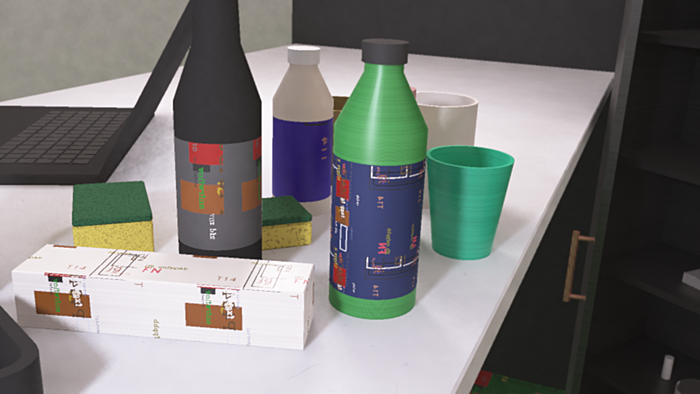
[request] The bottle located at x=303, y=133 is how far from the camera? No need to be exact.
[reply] About 647 millimetres.
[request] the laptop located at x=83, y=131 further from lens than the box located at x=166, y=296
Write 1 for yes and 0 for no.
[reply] 1
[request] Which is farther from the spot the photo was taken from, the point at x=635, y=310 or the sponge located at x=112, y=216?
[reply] The point at x=635, y=310.
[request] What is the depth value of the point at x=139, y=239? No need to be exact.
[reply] About 567 millimetres.
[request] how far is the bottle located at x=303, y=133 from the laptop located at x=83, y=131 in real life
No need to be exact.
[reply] About 389 millimetres.
